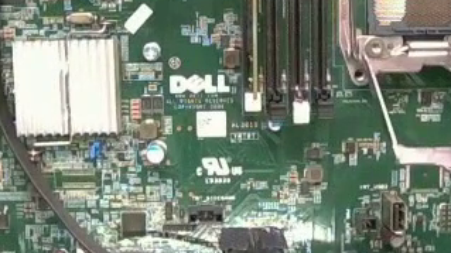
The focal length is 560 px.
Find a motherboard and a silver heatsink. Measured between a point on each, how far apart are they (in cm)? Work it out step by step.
Motherboard: pixel (294, 4), depth ≈ 24.4 cm
Silver heatsink: pixel (64, 77), depth ≈ 23.9 cm
Difference in the image plane ≈ 10.4 cm
Depth difference = 24.4 - 23.9 = 0.5 cm
Distance = sqrt(difference in the image plane^2 + depth difference^2) = sqrt(10.4^2 + 0.5^2) = 10.4 cm
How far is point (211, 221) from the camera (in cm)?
25.0
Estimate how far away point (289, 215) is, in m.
0.25
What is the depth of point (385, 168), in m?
0.25
